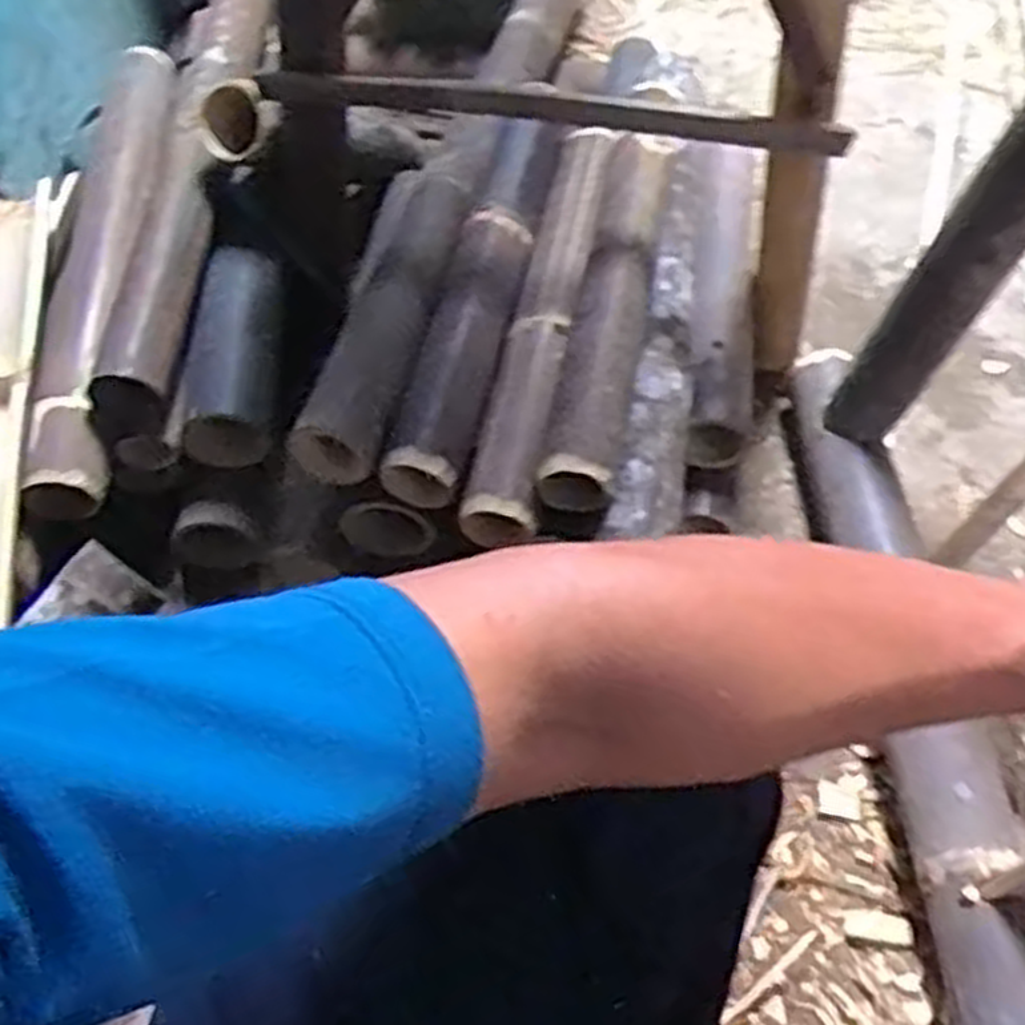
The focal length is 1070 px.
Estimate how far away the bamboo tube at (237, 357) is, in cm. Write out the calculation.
Edges: (240, 248), (224, 468)
Physical span: about 18.8 cm
Span in the image = sqrt((240 - 224)^2 + (468 - 248)^2) = 221 px
Depth = focal length * physical span / span in the image = 1070 * 18.8 / 221 = 91.0 cm
